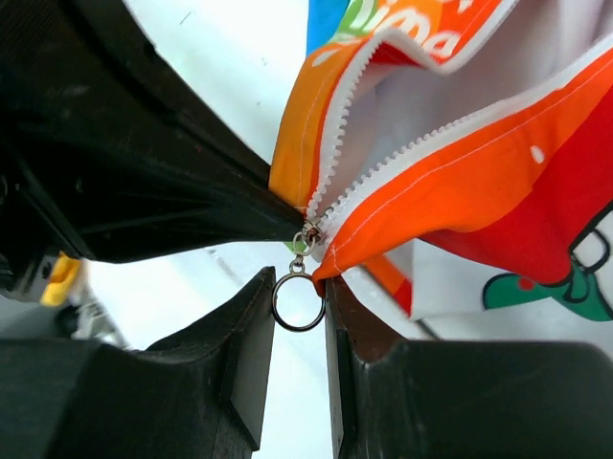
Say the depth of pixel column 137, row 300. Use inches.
25.2
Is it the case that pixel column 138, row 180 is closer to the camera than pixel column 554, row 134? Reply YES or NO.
YES.
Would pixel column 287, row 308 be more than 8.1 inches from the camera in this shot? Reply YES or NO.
YES.
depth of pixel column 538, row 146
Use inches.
7.0
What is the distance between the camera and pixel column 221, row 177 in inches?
4.9
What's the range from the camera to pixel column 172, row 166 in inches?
4.4
